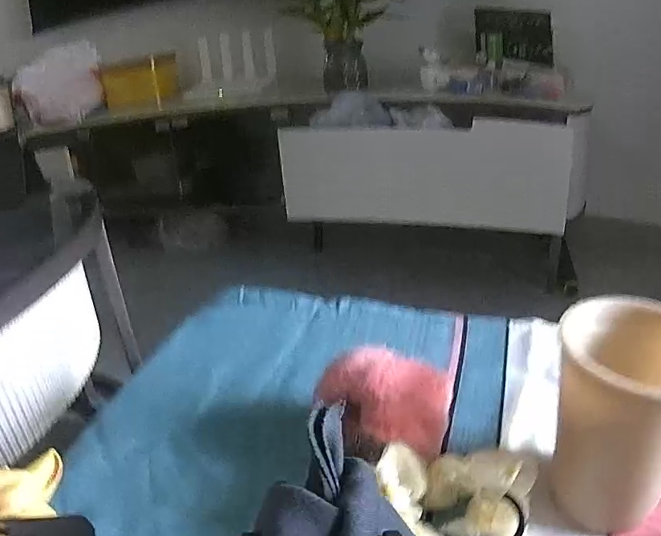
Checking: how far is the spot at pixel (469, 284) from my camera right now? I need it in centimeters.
138.7 cm
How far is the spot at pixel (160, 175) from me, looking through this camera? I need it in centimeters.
156.1 cm
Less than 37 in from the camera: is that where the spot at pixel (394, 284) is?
No
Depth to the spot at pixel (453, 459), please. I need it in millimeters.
277 mm
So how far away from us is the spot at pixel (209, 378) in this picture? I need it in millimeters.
437 mm
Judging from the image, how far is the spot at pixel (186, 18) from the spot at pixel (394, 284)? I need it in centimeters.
96.7 cm
